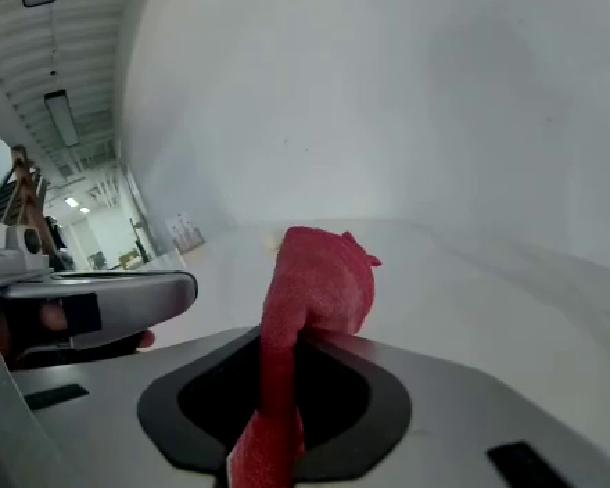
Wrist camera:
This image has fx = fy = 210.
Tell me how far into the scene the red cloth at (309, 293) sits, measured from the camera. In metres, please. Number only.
0.103
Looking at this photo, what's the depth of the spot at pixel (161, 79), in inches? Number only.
27.3
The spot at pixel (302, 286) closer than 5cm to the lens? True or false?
false
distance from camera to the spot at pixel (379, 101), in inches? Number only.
11.9
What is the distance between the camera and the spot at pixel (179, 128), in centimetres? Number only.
77.1
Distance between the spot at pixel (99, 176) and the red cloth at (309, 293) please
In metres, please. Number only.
4.557
